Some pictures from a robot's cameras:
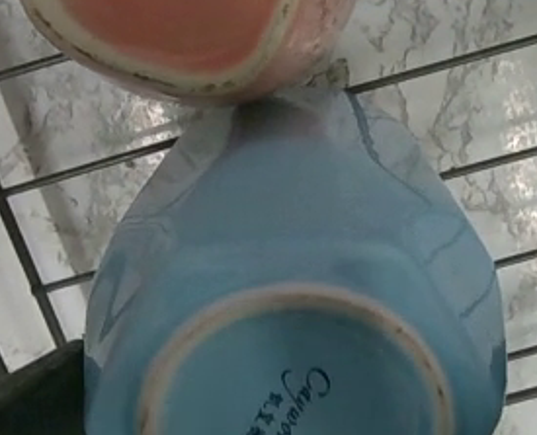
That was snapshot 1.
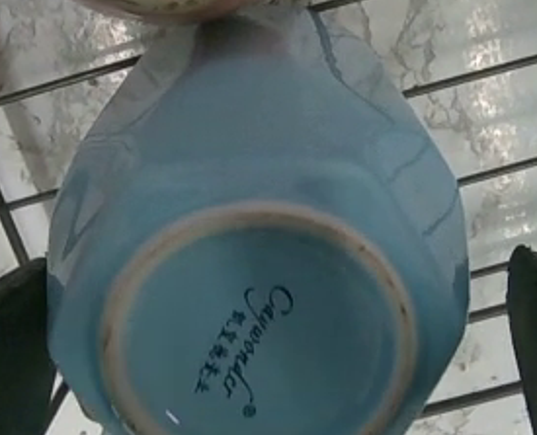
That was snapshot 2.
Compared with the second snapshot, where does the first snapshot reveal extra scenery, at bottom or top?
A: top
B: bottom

A

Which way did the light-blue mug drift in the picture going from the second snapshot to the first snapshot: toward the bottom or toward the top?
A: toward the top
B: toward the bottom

B

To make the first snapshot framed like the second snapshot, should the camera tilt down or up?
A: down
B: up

A

